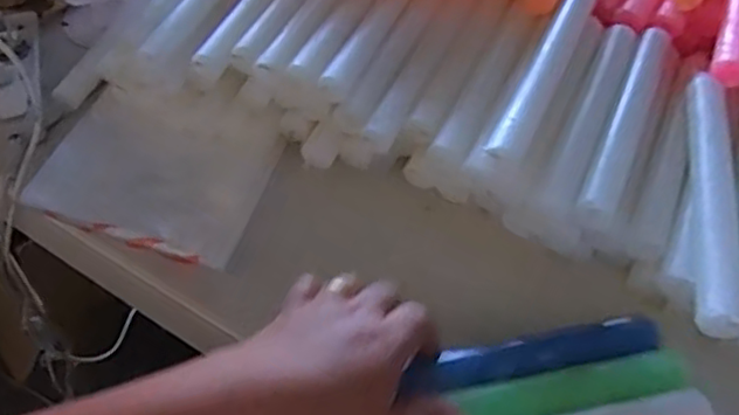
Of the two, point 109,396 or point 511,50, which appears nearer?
point 109,396

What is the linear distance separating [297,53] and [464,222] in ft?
0.53

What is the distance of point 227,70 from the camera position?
0.52 metres

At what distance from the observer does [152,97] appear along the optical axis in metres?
0.53

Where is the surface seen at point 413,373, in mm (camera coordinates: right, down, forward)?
(20, 87, 405)

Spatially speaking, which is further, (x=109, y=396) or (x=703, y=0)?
(x=703, y=0)

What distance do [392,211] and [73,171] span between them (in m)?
0.23

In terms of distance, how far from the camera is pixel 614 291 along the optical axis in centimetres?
48.1

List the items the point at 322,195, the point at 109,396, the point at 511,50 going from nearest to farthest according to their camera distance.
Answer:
1. the point at 109,396
2. the point at 322,195
3. the point at 511,50

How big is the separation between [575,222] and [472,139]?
3.08 inches

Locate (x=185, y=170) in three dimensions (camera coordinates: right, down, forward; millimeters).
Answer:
(-133, -27, 506)

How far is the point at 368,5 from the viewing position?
1.829 feet

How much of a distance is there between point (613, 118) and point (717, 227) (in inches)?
3.72

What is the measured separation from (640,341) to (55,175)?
0.38 m

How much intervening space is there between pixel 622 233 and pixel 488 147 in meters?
0.10

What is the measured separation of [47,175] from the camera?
0.49m

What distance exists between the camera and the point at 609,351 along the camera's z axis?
443mm

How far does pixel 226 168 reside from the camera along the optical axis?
50.4 cm

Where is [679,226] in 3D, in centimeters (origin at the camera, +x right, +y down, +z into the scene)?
(18.1, 0.9, 48.2)

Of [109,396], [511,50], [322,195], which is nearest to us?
[109,396]

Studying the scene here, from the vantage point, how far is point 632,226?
1.569ft

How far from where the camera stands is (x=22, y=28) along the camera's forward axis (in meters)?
0.57
